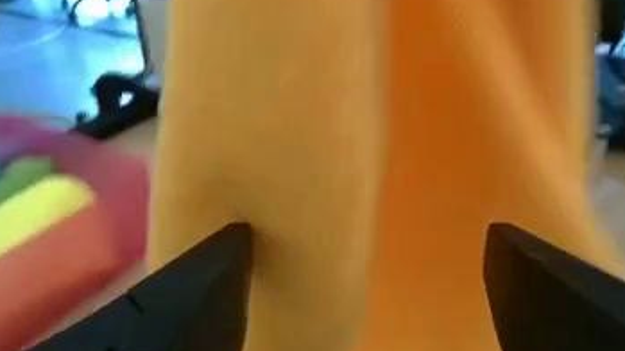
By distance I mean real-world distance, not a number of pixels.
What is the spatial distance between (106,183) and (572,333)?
0.37m

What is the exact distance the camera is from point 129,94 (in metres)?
0.61

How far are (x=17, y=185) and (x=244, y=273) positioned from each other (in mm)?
366

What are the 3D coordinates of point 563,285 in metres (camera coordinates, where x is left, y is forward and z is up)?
(-0.034, 0.079, -0.015)

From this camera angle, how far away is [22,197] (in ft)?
1.27

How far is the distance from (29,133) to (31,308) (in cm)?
16.4

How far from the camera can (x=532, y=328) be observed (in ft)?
0.29

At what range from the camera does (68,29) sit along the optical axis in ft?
12.51

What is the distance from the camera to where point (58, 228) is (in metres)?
0.35

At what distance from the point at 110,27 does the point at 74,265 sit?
3758 millimetres

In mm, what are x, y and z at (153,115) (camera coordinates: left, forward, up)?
(169, 612, 64)

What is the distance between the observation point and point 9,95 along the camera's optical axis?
2867 millimetres

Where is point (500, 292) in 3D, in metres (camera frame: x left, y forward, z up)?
(-0.032, 0.099, -0.020)

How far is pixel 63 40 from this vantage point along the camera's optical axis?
3.59 metres

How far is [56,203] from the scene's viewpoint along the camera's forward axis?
1.245 feet

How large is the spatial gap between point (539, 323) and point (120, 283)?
0.35 m

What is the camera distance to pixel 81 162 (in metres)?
0.42
